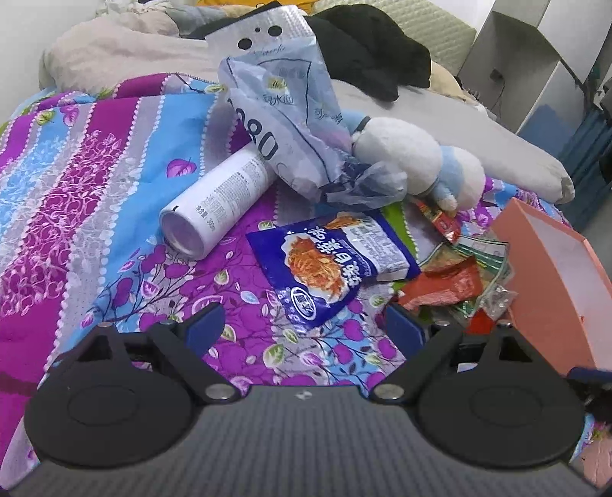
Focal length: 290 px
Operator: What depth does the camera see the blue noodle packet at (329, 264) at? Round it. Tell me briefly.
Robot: Roughly 28 cm.
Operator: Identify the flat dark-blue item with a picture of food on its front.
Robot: It is a food packet.
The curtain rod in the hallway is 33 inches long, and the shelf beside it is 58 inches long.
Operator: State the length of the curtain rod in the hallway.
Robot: 33 inches
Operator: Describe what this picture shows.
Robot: A robot gripper faces a bed with a colourful floral cover, on which lie food packets, a white cylindrical container, a plastic bag, a plush toy and a pinkish-orange box.
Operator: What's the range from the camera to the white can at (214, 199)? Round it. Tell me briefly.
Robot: Somewhere near 25 cm.
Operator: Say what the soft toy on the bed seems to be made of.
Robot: It seems to be made of fluffy plush fabric.
